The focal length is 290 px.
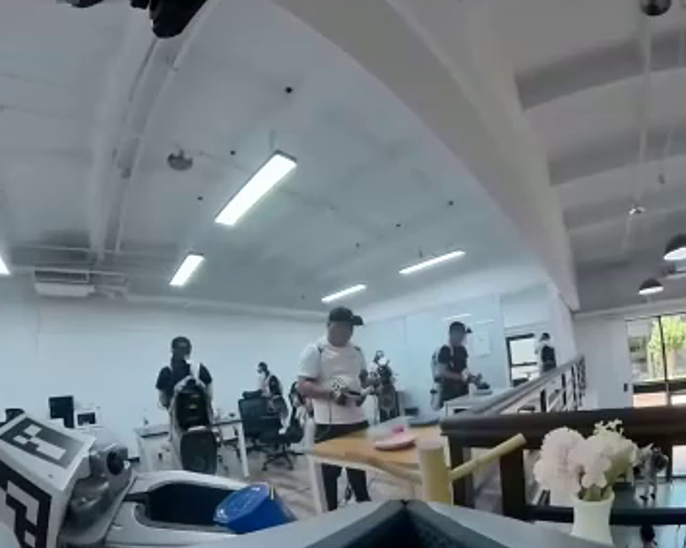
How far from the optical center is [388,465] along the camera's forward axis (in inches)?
42.68

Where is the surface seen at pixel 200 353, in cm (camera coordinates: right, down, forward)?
(-275.9, 138.2, 537.1)

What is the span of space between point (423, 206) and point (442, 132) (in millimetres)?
3578

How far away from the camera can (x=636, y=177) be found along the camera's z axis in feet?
10.12

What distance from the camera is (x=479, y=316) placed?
16.325ft

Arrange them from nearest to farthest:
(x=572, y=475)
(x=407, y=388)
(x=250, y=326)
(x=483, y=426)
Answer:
(x=572, y=475) < (x=483, y=426) < (x=407, y=388) < (x=250, y=326)

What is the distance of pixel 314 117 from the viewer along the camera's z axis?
10.010 feet

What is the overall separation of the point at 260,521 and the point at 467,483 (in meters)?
0.69

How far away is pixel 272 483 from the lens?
2.82 metres

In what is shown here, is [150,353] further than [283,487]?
Yes

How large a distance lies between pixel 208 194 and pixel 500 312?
16.493ft

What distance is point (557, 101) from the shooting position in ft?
8.06

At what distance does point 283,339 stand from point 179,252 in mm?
2724

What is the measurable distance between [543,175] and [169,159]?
4.14 metres

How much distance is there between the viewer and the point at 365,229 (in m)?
5.38

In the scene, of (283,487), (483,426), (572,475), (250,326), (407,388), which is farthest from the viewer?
(250,326)

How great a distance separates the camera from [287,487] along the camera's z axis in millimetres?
2687

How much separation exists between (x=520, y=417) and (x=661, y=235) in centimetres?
674.3

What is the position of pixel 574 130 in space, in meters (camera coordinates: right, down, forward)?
(2.626, -1.929, 2.859)

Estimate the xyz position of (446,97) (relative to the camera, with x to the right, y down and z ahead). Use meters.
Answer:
(0.370, -0.715, 1.084)

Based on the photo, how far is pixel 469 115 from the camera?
115.7 cm

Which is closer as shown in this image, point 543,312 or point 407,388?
point 543,312

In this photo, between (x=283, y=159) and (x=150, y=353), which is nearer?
(x=283, y=159)
